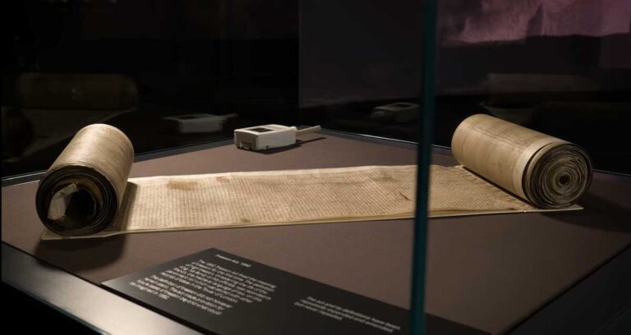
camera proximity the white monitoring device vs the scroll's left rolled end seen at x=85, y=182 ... the scroll's left rolled end
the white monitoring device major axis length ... 0.6 feet
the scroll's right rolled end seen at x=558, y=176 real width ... 0.4 feet
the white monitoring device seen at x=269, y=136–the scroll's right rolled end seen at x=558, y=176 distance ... 2.4 feet
